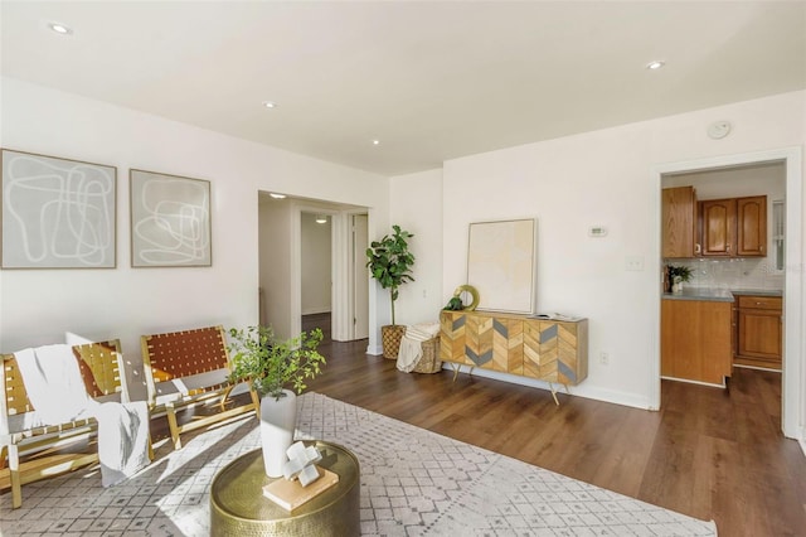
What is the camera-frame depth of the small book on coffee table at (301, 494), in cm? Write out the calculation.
Opposite edges: (272, 502), (329, 470)
Physical span parallel to the image plane ~ 28.5 cm
Span in pixels = sqrt((329 - 272)**2 + (502 - 470)**2) = 65 px
Focal length ~ 380 px
Distance = focal length * physical span / span in pixels = 380 * 28.5 / 65 = 166.6 cm
